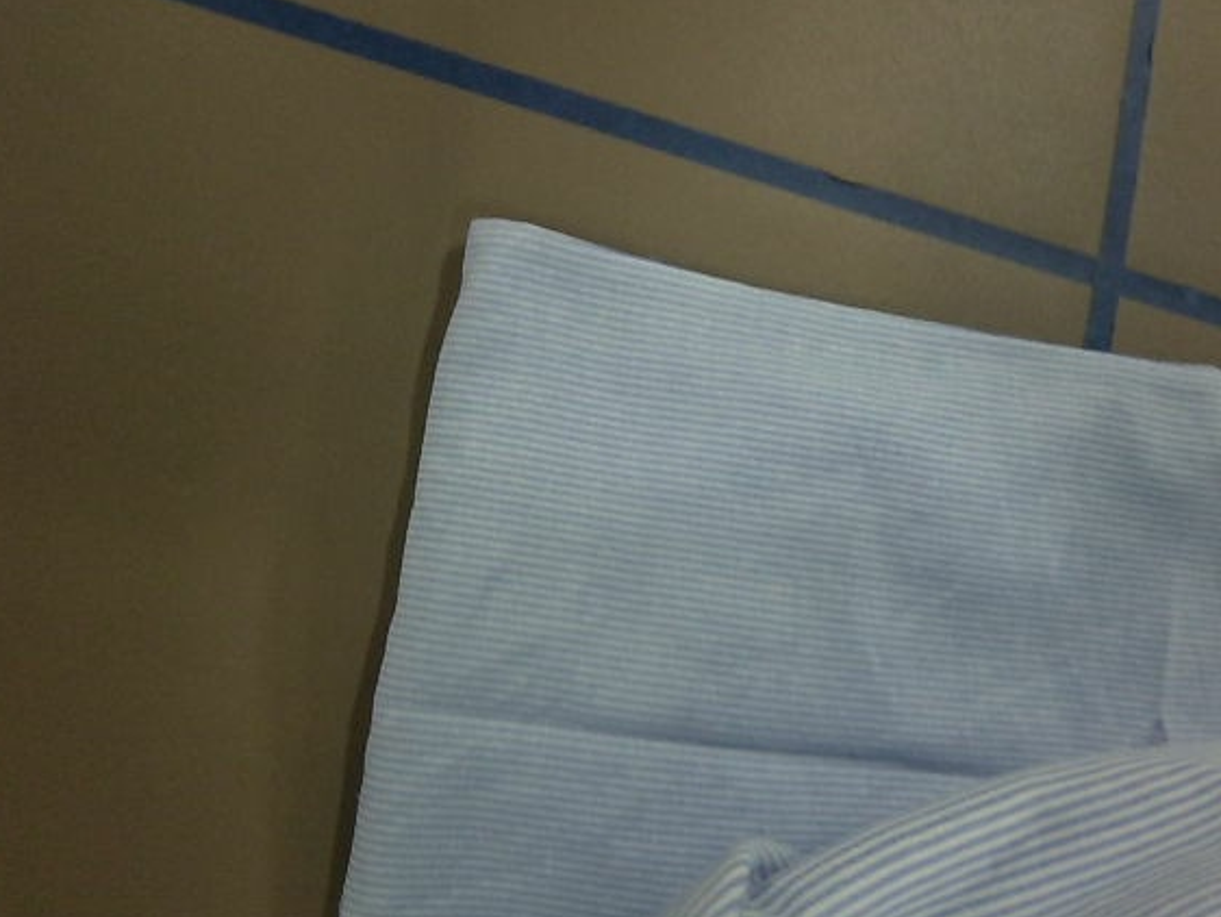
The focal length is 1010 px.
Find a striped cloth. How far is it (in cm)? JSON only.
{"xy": [770, 568], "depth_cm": 28.3}
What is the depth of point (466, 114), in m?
0.294
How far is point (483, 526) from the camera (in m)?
0.269
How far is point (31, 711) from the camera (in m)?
0.254
